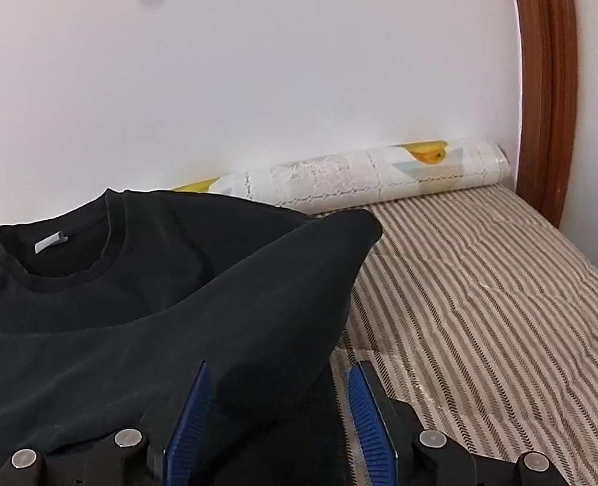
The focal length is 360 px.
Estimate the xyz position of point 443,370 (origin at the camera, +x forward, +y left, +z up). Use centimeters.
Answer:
(20.4, -9.1, -7.8)

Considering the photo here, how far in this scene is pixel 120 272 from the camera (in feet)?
0.971

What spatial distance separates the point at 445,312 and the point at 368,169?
17.9cm

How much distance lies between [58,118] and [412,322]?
410mm

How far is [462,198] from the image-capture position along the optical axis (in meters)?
0.370

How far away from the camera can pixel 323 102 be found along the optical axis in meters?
0.373

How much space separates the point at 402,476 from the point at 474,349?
0.571 feet

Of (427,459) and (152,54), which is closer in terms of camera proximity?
(427,459)

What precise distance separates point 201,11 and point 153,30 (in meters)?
0.052

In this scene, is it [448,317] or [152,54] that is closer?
[448,317]

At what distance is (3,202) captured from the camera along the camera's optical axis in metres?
0.356

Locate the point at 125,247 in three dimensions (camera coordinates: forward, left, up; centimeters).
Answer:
(31.0, 16.0, -0.2)

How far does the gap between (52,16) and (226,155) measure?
0.873 ft

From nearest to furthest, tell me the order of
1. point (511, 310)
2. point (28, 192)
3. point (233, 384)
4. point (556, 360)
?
point (233, 384) < point (556, 360) < point (511, 310) < point (28, 192)

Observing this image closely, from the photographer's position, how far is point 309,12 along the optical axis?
12.61 inches

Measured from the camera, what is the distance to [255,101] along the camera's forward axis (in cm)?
36.1

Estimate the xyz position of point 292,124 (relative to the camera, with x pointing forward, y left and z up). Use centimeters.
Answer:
(37.9, 0.6, 12.9)

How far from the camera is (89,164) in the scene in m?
0.362

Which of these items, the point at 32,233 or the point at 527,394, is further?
the point at 32,233

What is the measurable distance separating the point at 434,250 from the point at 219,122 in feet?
0.822

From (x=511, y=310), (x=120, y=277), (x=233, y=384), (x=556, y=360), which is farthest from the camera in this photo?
(x=120, y=277)

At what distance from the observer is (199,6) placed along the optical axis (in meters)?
0.300

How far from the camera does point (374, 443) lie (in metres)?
0.085
